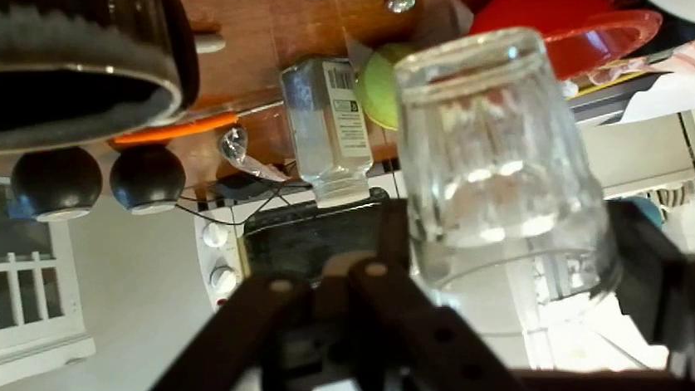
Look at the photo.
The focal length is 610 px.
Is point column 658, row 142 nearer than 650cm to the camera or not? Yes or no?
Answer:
Yes.
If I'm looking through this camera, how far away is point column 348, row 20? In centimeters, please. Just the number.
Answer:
37.7
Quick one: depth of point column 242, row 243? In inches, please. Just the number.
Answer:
40.8
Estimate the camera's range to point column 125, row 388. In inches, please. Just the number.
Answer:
91.6
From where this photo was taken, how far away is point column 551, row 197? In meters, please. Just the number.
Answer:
0.134
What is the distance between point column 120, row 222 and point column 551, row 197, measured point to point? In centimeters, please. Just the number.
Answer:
242.9
